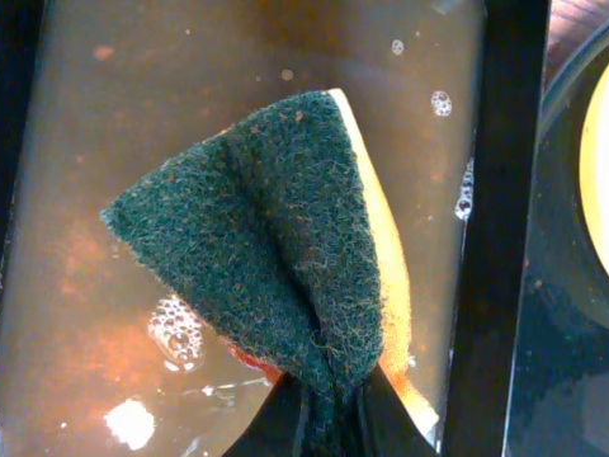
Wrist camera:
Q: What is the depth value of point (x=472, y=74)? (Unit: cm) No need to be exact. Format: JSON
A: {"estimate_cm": 18}
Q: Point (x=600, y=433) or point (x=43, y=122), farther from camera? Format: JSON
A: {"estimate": "point (x=600, y=433)"}
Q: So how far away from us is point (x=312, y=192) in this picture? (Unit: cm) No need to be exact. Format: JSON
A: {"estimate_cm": 8}
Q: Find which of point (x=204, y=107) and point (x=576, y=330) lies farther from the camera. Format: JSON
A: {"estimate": "point (x=576, y=330)"}
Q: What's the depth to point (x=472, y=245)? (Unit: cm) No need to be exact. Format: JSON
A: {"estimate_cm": 17}
